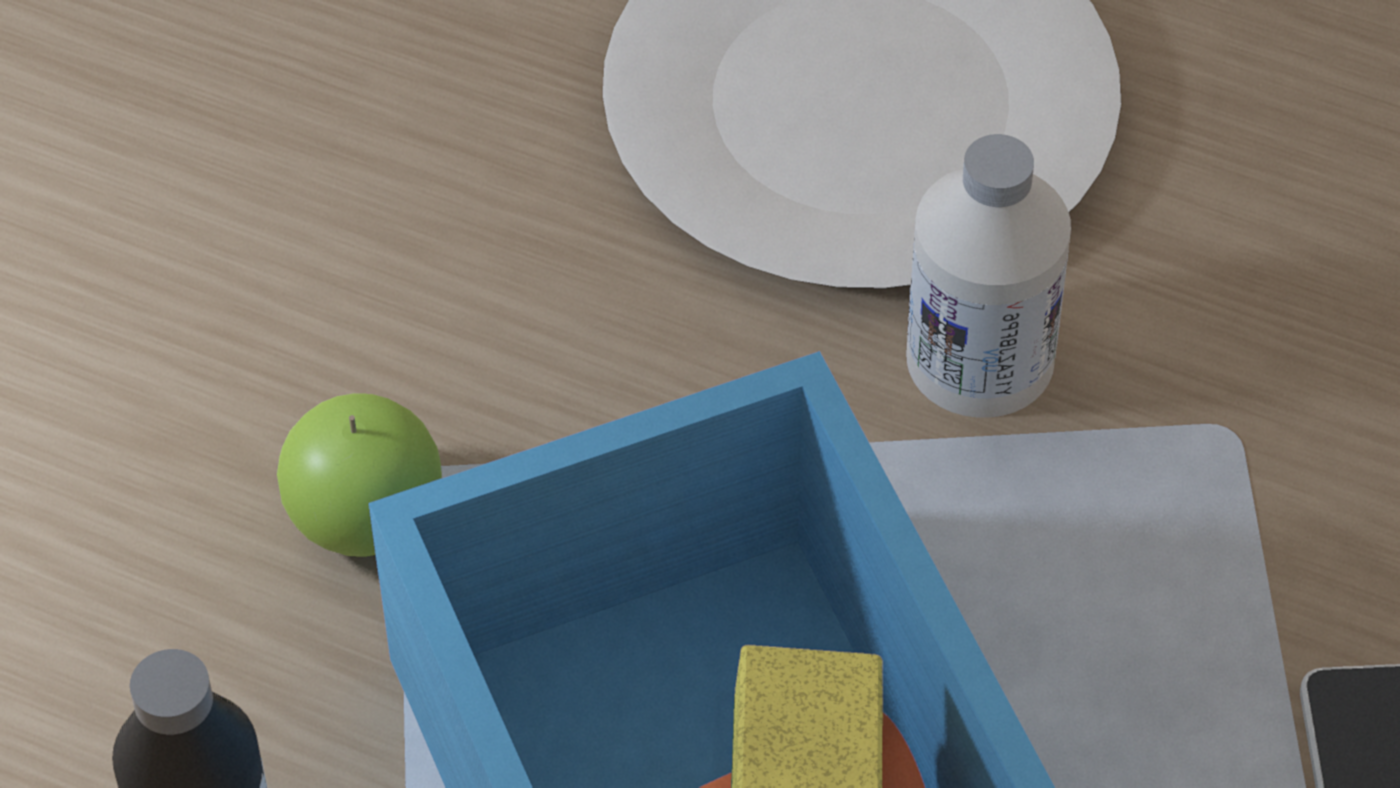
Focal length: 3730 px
### From the camera, how far is the bottle @ [987, 282]?
A) 0.79 metres
B) 1.61 metres
B

### How far is point [400, 641] from me, looking through this camera?
A) 1.56 metres
B) 0.79 metres
C) 0.40 metres
A

### What distance separates the plate @ [847, 117] from the camera?
A) 1.79 metres
B) 3.31 metres
A

### What's the depth of point [555, 481] in this frame?
A) 1.53 metres
B) 0.49 metres
C) 1.05 metres
D) 0.72 metres
A

